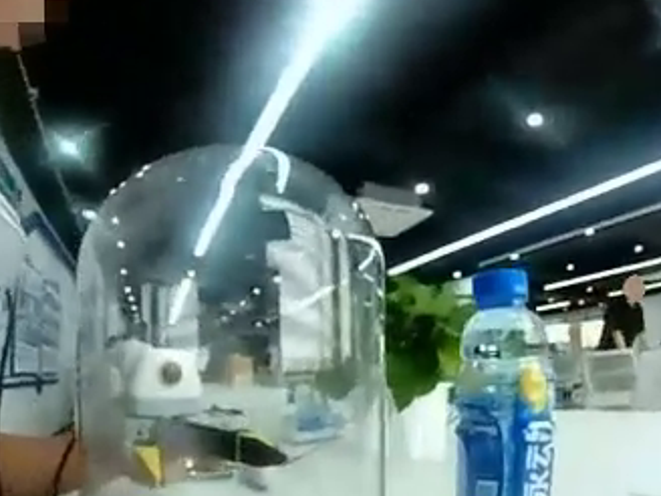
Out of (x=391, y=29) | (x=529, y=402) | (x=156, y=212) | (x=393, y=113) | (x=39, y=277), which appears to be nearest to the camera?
(x=156, y=212)

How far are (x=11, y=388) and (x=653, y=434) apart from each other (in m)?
4.04

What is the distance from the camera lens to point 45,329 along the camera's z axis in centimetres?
389.3

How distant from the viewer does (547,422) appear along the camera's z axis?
227mm

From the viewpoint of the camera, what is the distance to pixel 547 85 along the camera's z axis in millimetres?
2629

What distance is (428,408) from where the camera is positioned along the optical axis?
0.69 m

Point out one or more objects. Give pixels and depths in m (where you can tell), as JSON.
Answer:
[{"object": "green plant", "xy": [424, 337], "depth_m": 0.650}, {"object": "tall dome", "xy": [230, 384]}]

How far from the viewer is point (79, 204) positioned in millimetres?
4186

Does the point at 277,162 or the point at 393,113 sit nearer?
the point at 277,162

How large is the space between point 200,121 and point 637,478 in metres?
3.33

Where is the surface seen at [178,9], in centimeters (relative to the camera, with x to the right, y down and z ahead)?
(-84.1, -143.4, 210.9)

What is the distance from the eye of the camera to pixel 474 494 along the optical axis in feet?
0.76

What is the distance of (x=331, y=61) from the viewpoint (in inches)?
104.09

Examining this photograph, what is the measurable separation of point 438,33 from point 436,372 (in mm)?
2355

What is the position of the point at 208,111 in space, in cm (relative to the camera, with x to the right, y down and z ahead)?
(-88.9, -104.5, 301.4)

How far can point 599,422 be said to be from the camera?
0.82m

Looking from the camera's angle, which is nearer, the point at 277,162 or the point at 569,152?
the point at 277,162

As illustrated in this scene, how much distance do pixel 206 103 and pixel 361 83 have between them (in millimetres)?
1117
